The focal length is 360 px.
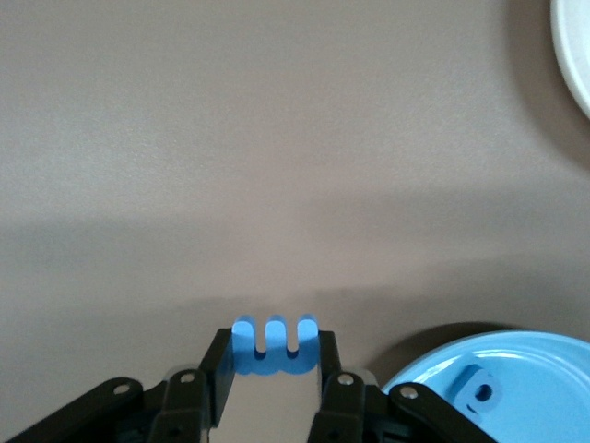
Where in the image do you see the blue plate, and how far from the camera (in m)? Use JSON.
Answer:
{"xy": [543, 370], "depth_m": 0.219}

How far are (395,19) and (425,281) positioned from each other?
15.5 cm

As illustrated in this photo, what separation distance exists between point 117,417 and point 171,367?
0.438ft

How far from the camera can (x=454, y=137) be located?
21.0cm

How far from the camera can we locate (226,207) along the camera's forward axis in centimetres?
21.6

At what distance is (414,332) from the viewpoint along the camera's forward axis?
224 millimetres

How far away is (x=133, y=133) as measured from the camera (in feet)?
0.695

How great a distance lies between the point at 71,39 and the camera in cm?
20.6

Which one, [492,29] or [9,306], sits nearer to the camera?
[492,29]

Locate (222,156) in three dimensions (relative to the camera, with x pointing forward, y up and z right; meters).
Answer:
(0.213, 0.041, -0.045)

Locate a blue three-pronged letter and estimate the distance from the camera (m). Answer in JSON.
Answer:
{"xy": [275, 358], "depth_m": 0.150}

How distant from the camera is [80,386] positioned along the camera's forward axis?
23.0 centimetres

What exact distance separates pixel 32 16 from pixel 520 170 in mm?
299

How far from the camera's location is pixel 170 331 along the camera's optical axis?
0.226 meters

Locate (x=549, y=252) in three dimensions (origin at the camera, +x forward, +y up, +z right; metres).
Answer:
(0.217, -0.017, 0.155)

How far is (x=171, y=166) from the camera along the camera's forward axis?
0.214 metres

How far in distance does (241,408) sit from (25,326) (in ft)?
0.486
